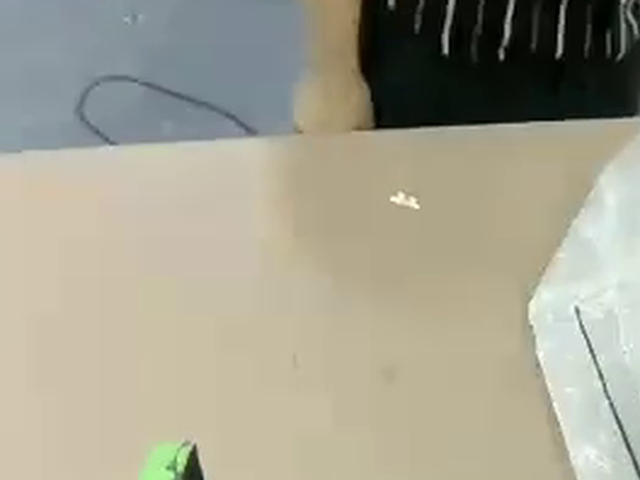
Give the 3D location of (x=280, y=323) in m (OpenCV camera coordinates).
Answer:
(-0.026, 0.052, 0.548)

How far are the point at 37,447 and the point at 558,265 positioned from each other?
0.375 m

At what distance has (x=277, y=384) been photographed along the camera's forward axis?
20.68 inches

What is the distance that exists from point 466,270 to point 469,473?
0.488ft

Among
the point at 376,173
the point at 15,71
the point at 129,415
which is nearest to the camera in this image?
the point at 129,415

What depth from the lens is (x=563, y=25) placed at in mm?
726

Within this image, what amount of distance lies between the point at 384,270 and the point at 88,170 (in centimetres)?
21.2

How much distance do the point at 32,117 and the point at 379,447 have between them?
4.716ft

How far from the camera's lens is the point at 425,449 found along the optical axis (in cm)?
51.8

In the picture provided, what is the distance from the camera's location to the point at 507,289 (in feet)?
1.955

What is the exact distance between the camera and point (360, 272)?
22.90 inches

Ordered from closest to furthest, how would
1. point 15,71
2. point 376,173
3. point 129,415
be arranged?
point 129,415, point 376,173, point 15,71

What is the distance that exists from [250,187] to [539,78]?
30.9cm

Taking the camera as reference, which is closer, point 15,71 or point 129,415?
point 129,415

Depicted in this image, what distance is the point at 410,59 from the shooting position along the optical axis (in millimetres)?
756

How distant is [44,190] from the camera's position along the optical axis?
1.861 ft

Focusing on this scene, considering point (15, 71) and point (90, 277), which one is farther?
point (15, 71)

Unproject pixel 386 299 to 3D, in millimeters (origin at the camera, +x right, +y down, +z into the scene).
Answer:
(43, 39, 572)

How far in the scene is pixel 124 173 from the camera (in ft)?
1.930

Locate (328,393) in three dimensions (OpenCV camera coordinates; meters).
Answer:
(0.004, 0.093, 0.528)

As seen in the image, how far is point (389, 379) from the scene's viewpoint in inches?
21.27

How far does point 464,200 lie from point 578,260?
0.310 ft

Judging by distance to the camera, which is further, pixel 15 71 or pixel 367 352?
pixel 15 71
